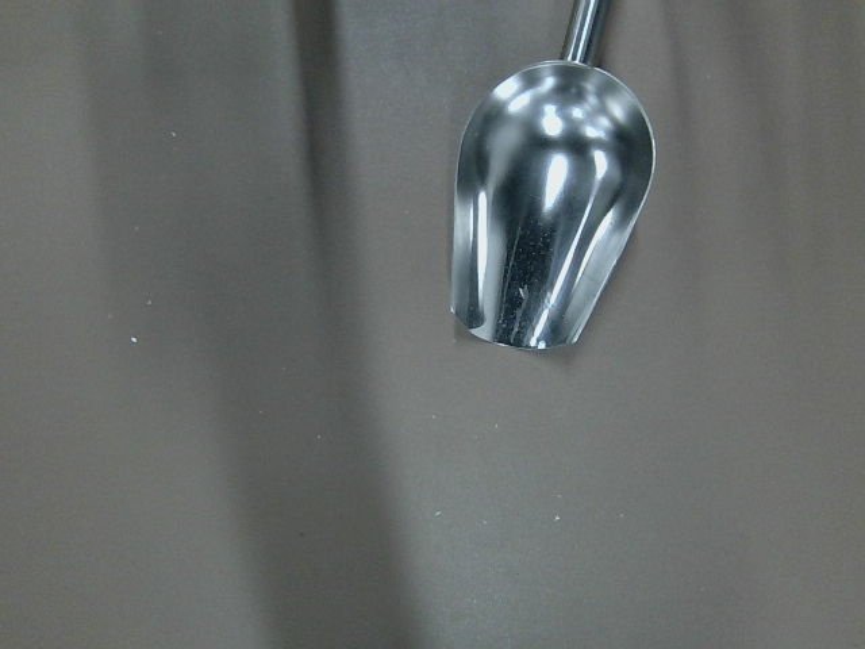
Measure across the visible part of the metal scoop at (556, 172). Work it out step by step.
Actual span ~ 9.5 cm
Opposite edges: (459, 158), (649, 187)
Span in the image = sqrt((649 - 459)**2 + (187 - 158)**2) = 192 px
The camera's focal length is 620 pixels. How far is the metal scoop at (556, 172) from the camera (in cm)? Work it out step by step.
Depth = focal length * actual span / span in the image = 620 * 9.5 / 192 = 30.7 cm
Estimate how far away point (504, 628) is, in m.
0.354
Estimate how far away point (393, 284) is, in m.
0.348
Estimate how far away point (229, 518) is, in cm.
35.7
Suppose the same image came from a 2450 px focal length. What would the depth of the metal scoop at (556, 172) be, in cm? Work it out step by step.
Depth = focal length * actual span / span in the image = 2450 * 9.5 / 192 = 121.2 cm
